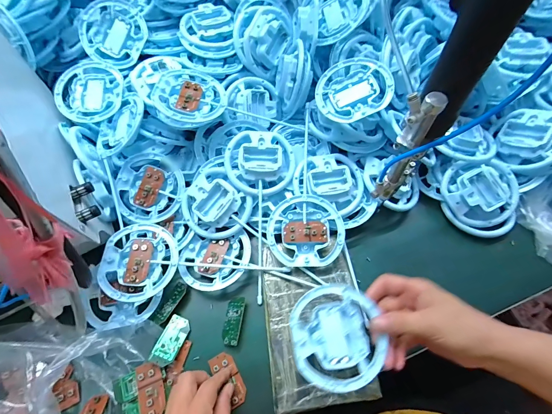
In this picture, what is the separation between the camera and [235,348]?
378mm

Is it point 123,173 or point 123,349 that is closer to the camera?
point 123,349

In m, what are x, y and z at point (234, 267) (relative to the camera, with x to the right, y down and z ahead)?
(-0.059, 0.085, 0.402)

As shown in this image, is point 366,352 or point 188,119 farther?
point 188,119

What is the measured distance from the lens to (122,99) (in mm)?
457

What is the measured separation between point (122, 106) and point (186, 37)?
0.153m

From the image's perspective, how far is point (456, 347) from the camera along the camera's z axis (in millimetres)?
280

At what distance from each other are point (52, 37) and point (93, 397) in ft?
1.829

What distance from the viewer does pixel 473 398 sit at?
18.32 inches

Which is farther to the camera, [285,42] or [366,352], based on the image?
[285,42]

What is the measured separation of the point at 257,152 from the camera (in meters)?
0.421

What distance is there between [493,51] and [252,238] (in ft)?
1.078

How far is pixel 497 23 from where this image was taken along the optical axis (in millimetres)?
184

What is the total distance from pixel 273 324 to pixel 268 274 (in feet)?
0.216

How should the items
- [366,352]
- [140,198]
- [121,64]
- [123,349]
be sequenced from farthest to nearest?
[121,64] > [140,198] > [123,349] > [366,352]

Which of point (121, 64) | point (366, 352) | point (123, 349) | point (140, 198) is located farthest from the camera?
point (121, 64)

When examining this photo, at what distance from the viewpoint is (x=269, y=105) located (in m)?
0.471

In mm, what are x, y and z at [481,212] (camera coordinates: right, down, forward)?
(304, 8, 426)

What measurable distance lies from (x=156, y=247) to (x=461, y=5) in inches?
16.22

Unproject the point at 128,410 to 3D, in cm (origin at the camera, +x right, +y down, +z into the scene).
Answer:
(-17.4, 24.0, 34.0)

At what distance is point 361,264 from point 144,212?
0.344 meters

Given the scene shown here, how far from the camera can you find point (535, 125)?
0.426 m

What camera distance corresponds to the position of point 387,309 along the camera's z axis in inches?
13.07
